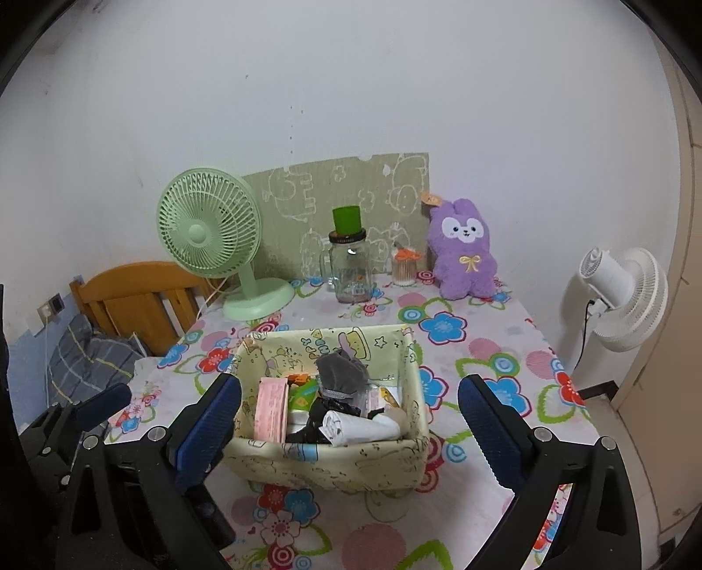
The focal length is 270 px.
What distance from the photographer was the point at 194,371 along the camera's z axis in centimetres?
41.1

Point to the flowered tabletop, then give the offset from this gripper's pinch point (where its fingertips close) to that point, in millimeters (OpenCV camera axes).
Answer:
[482,350], offset (202, 40, 243)

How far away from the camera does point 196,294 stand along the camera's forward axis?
742 millimetres

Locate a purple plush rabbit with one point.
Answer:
(462, 250)

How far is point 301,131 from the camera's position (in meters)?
0.51

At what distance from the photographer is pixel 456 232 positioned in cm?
49.9

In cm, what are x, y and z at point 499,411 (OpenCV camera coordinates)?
(5.3, 3.9, 7.8)

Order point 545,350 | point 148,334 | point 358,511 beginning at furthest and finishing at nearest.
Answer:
1. point 148,334
2. point 545,350
3. point 358,511

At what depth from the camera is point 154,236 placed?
655 mm

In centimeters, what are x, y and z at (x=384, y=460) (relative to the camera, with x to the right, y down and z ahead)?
(2.6, 11.8, 17.4)

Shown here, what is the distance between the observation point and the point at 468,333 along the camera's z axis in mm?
414

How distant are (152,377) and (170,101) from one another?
689mm

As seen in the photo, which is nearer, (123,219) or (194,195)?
(194,195)

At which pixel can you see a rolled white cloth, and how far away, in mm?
(359, 427), 183 mm

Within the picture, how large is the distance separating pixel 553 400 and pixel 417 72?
2.146 feet

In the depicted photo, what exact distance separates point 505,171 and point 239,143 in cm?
63.0

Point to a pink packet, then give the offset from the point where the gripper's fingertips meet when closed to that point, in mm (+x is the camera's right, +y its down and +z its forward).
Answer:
(271, 410), offset (-79, 75, 121)

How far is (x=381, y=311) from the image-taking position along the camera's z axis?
0.50 metres

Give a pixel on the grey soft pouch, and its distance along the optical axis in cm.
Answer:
(342,373), 28.3 cm

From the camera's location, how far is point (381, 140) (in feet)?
1.67

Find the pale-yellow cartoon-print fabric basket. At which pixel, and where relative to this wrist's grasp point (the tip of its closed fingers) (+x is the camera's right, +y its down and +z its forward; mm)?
[333,461], offset (-13, 85, 48)

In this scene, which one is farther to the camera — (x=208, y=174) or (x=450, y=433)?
(x=208, y=174)

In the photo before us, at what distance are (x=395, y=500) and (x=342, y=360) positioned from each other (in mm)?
160
